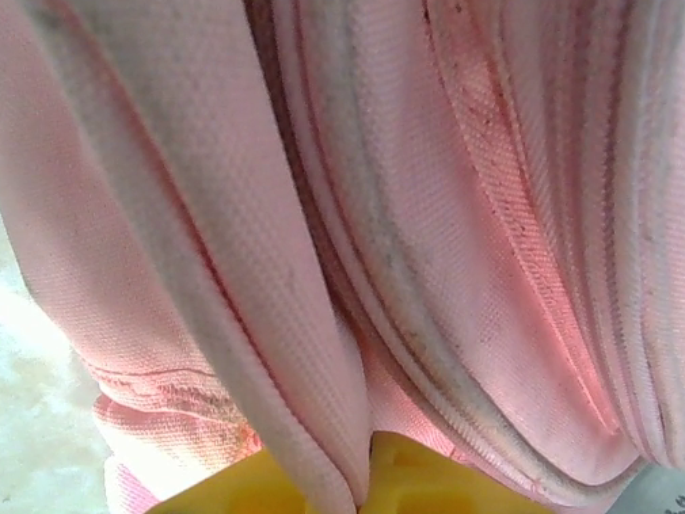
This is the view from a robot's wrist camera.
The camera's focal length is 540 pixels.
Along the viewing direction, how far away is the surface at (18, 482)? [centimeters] Around 19.6 centimeters.
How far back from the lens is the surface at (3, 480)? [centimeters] Around 19.2 centimeters.
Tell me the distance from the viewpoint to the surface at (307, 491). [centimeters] Around 6.5 centimeters.
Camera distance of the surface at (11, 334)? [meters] Around 0.171 meters.
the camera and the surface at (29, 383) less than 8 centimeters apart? No.
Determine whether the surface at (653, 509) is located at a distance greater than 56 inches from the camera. No.
